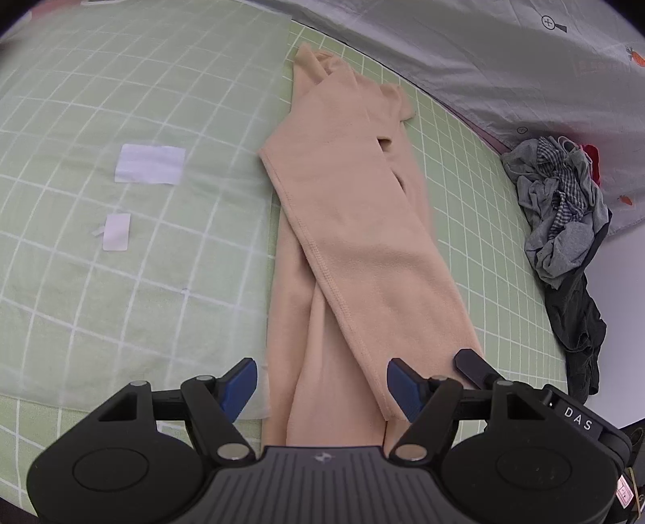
Prompt: How far does the surface at [375, 200] lie from the point of view of this shot? Tell me briefly.
Response: It's about 0.252 metres away.

Prompt: How far does the surface at [531, 365] lie from the point of view of this shot? Tell me briefly.
Response: It's about 0.404 metres away.

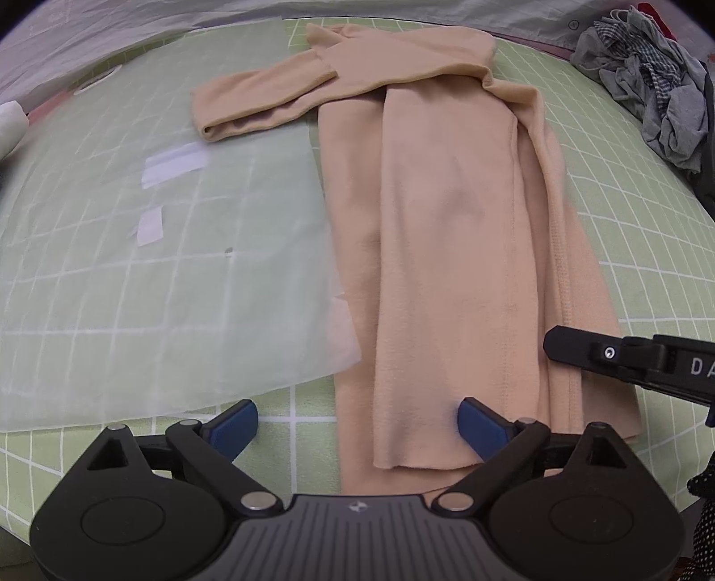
Prompt: How far does the surface at [280, 275] lie from the point of view of this shot? Tell me briefly.
Response: It's about 0.176 metres away.

Prompt: How far does the surface at [156, 396] lie from the point of view of this shot? Tell me briefly.
Response: It's about 0.149 metres away.

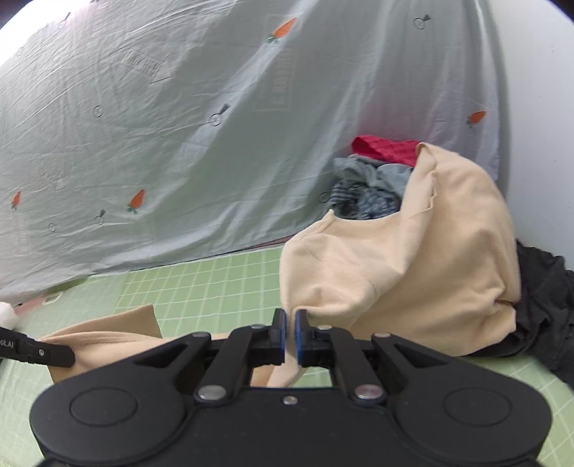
Prompt: How far does the surface at [301, 73] lie from the point of view of this shot? Tell me briefly.
Response: It's about 0.443 metres away.

Prompt: How far does the surface at [339, 190] lie from the point of view of this shot? Tell me briefly.
Response: It's about 0.495 metres away.

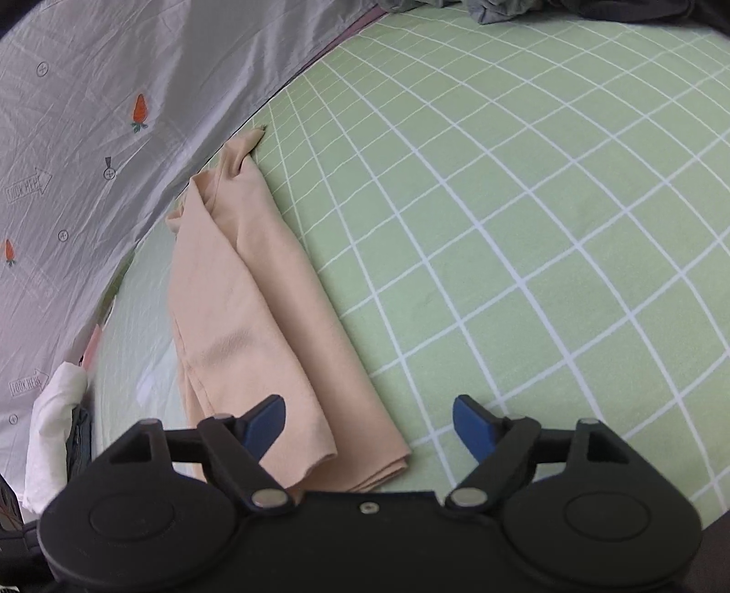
Prompt: How far does the surface at [256, 63] lie from the point of view of this shot? Tell me briefly.
Response: It's about 0.436 metres away.

Prompt: How far does the surface at [135, 273] lie from the point of view of this shot? Tell me briefly.
Response: It's about 0.556 metres away.

